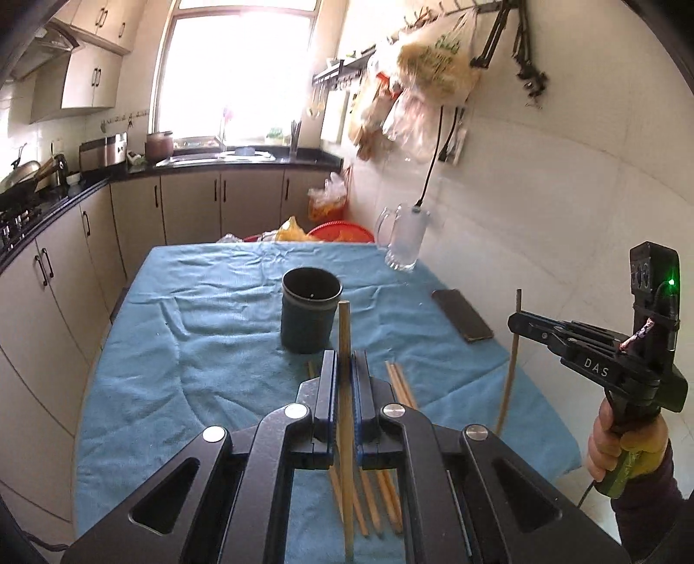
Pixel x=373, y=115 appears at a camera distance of 0.92 m.
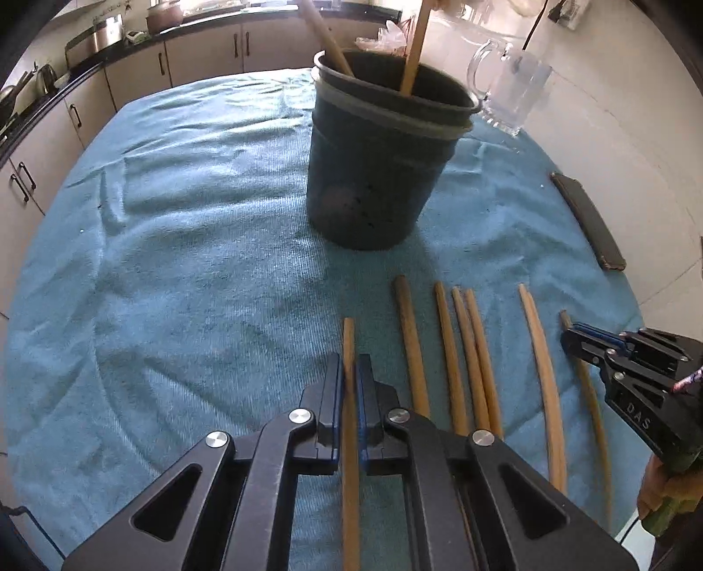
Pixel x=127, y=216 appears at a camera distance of 0.15 m.
